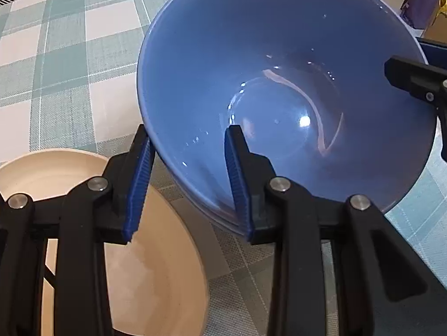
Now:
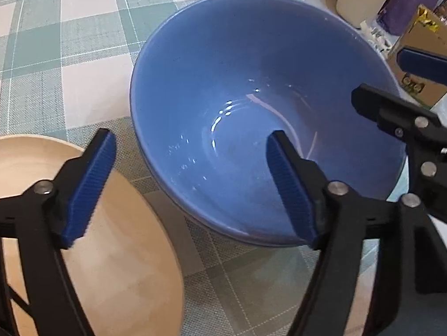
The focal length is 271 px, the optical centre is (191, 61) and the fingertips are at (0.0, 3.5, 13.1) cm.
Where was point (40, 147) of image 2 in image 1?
[69, 157]
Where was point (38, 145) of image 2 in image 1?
[67, 155]
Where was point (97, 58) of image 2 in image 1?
[122, 74]
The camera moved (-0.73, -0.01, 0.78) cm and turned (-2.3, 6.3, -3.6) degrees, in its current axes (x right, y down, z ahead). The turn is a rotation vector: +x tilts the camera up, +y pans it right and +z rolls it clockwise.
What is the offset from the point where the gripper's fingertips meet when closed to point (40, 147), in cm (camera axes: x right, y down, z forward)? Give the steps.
Same point in image 1: (69, 157)
Lens distortion: too large to triangulate
Depth ≈ 16.3 cm
Right of the camera ≈ -10.7 cm
Down from the camera ≈ 6.1 cm
Offset = (right, down, depth) - fingertips = (-10.7, 6.1, 16.3) - (0.0, 3.5, 13.1) = (-10.7, 2.6, 3.2) cm
Would closing now pinch that exact spot? no
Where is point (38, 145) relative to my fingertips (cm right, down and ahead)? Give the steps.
Same point in image 1: (67, 155)
Lens distortion: too large to triangulate
Depth ≈ 16.3 cm
Right of the camera ≈ -10.9 cm
Down from the camera ≈ 6.0 cm
Offset = (right, down, depth) - fingertips = (-10.9, 6.0, 16.3) - (0.0, 3.5, 13.1) = (-10.9, 2.5, 3.2) cm
Would closing now pinch that exact spot? no
